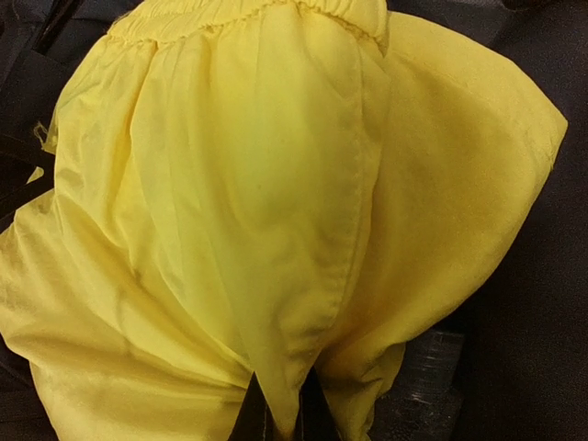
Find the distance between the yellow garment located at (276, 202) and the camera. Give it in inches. 2.6
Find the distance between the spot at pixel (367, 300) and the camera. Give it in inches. 3.1
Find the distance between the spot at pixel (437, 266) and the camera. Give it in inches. 3.0
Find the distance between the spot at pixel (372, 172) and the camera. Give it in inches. 2.8
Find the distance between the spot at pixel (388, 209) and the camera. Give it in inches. 3.0
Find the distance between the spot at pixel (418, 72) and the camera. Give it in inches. 2.9
